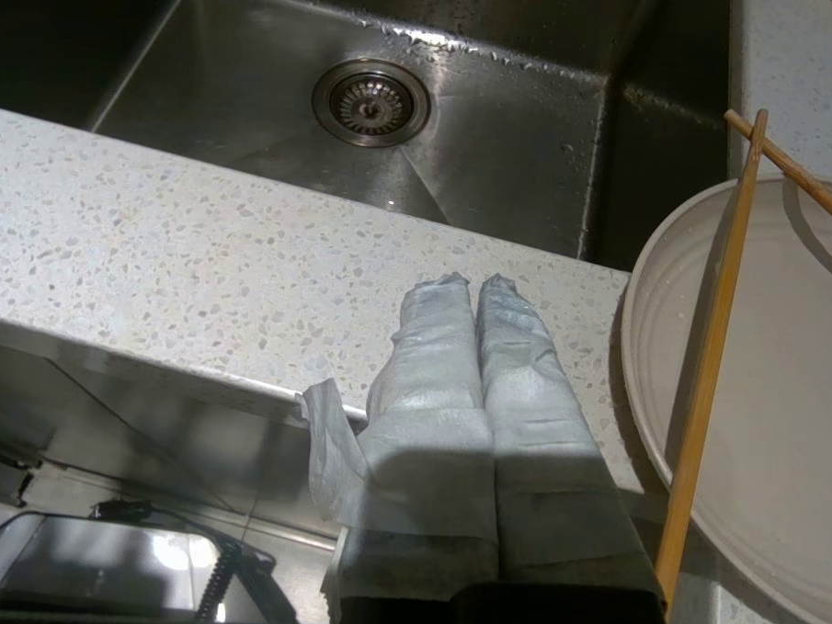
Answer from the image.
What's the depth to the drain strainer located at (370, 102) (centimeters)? 59.3 cm.
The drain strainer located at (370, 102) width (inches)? 4.5 in.
